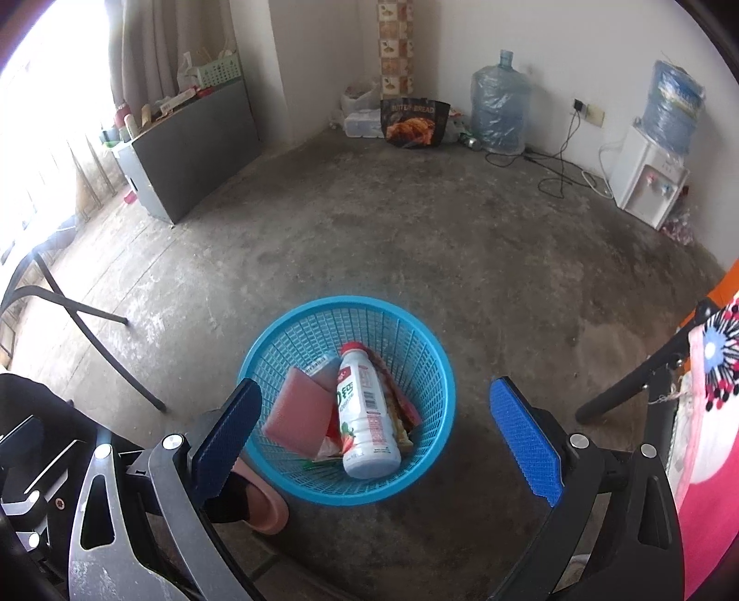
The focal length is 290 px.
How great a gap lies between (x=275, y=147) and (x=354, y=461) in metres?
1.365

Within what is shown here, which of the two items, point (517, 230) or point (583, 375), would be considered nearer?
point (583, 375)

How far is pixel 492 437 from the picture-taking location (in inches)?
16.75

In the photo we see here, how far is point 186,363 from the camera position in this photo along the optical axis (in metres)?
0.534

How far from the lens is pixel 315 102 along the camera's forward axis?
109.4 centimetres

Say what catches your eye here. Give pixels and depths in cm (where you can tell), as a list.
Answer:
- pink sponge [300, 416]: 32.2 cm
- blue mesh basket [393, 319]
- white strawberry-milk bottle [365, 416]: 28.9 cm
- dispenser [647, 180]
- grey cabinet [194, 148]: 79.7 cm
- snack bag [414, 123]: 93.2 cm

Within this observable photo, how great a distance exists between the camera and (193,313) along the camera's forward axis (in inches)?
24.14

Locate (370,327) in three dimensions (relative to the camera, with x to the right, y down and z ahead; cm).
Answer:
(-1.0, 2.8, 37.4)

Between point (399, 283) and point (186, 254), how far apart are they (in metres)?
0.680

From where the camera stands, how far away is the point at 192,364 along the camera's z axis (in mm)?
531

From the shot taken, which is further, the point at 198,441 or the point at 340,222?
the point at 340,222

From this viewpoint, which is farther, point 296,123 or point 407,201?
point 296,123

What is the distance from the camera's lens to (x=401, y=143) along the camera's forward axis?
3.330 ft

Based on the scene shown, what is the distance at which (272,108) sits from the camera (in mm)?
1002

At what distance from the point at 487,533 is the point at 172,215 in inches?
51.49

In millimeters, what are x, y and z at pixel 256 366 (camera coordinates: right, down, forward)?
(-145, 72, 311)

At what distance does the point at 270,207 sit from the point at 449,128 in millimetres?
789

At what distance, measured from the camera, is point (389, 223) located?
74.8cm
